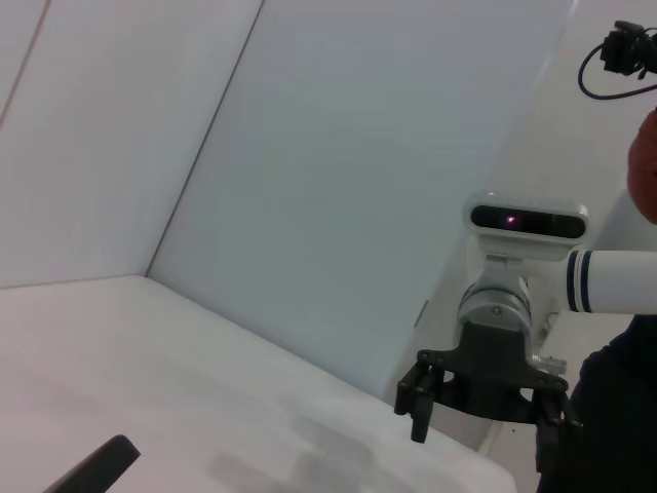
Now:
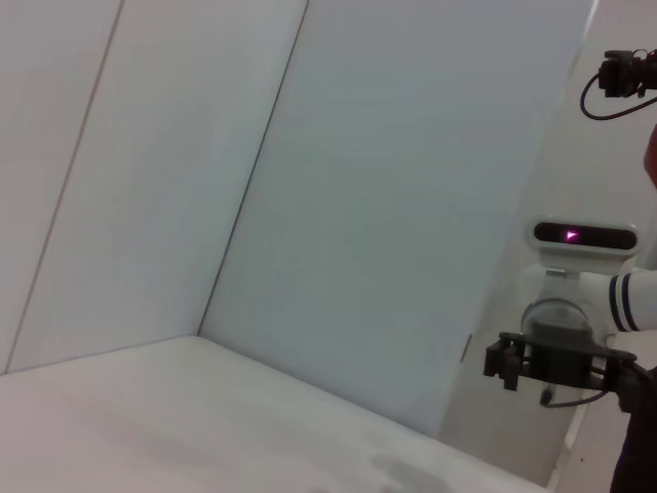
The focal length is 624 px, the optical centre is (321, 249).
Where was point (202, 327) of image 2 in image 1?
[152, 268]
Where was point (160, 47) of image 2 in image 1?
out of view
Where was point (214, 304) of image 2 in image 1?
[164, 247]
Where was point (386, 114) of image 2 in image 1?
[363, 64]
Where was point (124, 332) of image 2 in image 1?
[65, 267]
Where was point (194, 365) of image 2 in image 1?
[139, 308]
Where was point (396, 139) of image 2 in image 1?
[371, 92]
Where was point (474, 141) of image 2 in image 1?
[451, 102]
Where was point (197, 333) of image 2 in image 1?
[145, 273]
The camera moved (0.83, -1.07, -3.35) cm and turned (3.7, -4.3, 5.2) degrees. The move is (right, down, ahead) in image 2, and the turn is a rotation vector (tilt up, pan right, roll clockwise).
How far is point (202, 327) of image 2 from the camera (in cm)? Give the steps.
Same point in image 1: (152, 268)
Lens distortion: small
With the camera's turn undone = (152, 268) rotated by (-3.7, 4.3, -5.2) degrees = (205, 321)
Parallax in y = 321 − 327 = -6 px, too small to triangulate
Estimated depth ≈ 97.7 cm
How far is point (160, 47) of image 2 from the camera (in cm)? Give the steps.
Same point in image 1: out of view, so can't triangulate
Estimated depth ≈ 65.9 cm
